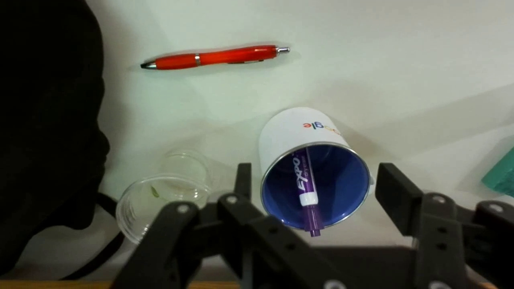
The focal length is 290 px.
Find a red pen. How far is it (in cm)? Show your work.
Pixel: (217, 58)
Opposite edges: (141, 66), (289, 50)
Size in the image = √((289 - 141)² + (66 - 50)²) = 149 px
True size ≈ 13.7 cm
Depth = focal length · true size / size in the image = 290 · 13.7 / 149 = 26.7 cm
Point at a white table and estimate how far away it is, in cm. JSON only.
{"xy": [381, 48], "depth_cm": 28.6}
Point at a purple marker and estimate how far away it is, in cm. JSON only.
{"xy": [307, 177], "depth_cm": 28.9}
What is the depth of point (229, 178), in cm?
34.7
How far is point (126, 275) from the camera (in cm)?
8.2
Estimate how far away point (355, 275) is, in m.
0.083
